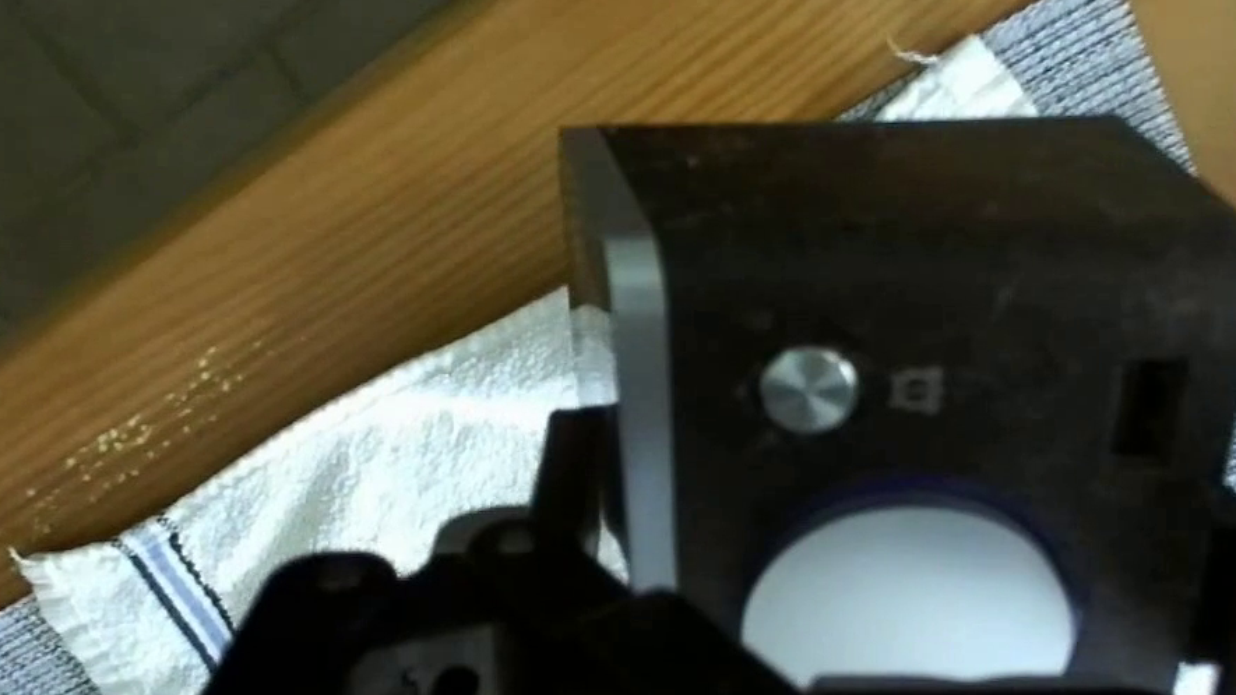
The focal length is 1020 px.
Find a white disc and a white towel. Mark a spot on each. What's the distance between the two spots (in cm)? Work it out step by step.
White disc: pixel (915, 592), depth ~ 12.3 cm
White towel: pixel (412, 452), depth ~ 28.8 cm
Gap in the image plane ~ 10.0 cm
Depth gap = 28.8 - 12.3 = 16.5 cm
Straight-line distance = sqrt(gap in the image plane**2 + depth gap**2) = sqrt(10.0**2 + 16.5**2) = 19.3 cm
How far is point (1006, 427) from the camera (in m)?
0.117
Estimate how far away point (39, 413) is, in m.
0.290
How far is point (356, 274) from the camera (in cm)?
27.5
